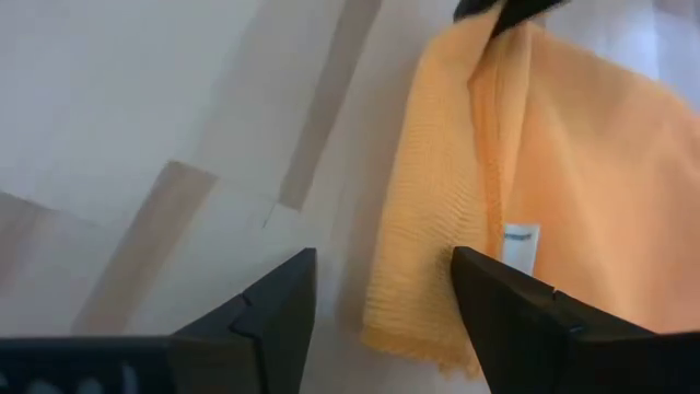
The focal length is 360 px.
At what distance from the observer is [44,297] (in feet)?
0.279

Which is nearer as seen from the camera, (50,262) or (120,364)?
(120,364)

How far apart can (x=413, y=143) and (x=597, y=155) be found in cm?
9.9

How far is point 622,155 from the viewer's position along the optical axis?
16.4 centimetres

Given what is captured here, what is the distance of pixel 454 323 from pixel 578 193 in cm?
8.0

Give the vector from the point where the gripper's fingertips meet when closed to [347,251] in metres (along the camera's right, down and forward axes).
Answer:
(-0.012, -0.002, 0.006)

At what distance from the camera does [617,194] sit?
0.156m

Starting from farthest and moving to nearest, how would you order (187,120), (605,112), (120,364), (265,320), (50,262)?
(605,112) > (187,120) > (50,262) > (265,320) > (120,364)

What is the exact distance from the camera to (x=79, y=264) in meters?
0.090

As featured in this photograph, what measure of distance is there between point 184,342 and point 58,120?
9.6 centimetres

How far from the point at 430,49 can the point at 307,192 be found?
0.232 feet

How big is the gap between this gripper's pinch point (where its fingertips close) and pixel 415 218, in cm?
1.5

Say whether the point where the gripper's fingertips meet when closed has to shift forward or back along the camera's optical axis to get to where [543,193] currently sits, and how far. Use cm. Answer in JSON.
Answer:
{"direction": "forward", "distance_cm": 3.0}

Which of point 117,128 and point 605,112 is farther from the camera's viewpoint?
point 605,112

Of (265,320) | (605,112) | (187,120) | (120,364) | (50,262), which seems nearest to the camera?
(120,364)

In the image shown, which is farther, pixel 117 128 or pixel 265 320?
pixel 117 128

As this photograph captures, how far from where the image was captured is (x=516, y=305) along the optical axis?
0.238 feet

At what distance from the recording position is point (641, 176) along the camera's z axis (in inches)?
6.44

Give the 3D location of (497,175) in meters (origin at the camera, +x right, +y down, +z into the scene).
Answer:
(0.052, -0.008, 0.127)

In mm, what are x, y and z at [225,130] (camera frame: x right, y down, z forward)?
(-41, -22, 114)

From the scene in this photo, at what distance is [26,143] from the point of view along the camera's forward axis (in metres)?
0.094

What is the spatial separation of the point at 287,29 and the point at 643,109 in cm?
17.5

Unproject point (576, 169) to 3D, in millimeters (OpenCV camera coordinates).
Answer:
(95, -13, 149)

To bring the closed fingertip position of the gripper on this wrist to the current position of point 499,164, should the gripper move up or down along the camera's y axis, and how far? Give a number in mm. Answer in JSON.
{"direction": "up", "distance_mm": 31}

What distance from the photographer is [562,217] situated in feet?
0.448

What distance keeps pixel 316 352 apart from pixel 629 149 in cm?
16.9

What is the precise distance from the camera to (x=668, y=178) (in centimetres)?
16.7
